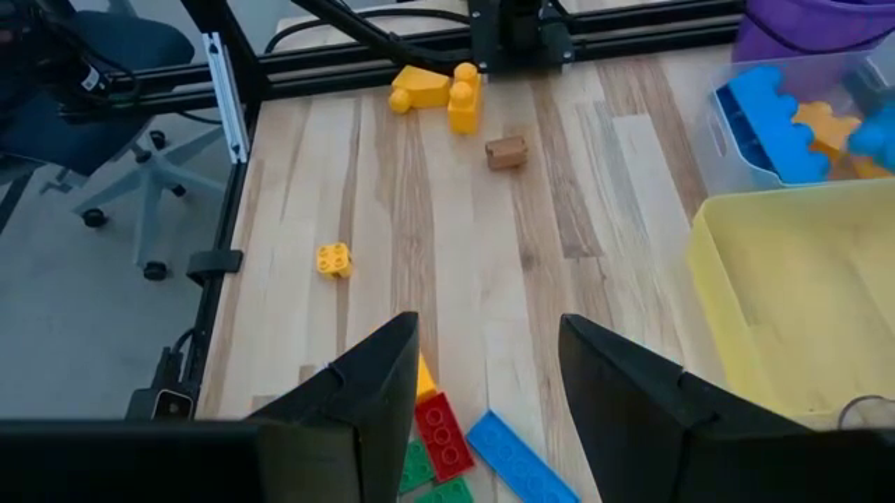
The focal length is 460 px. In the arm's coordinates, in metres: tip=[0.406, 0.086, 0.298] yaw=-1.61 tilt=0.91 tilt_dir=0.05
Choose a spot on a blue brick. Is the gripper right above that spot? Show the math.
Blue brick: at (526, 474)
Where the gripper would land: (503, 468)
Error right in the image: about 0.018 m
Error up in the image: about -0.004 m
Image right, in the arm's axes = (cos(yaw), sin(yaw)) = (cos(-1.61), sin(-1.61)) = (-0.039, -0.999)
Image up, in the arm's axes = (-sin(yaw), cos(yaw)) = (0.999, -0.039)
Move = error right * image right + error up * image up = 0.018 * (-0.039, -0.999) + (-0.004) * (0.999, -0.039) = (-0.005, -0.018) m
Goal = tip + move = (0.406, 0.086) + (-0.005, -0.018) = (0.401, 0.068) m
Length of the move = sqrt((-0.005)^2 + (-0.018)^2) = 0.019 m
Lined up (within 0.02 m)? 0.019 < 0.02, so yes
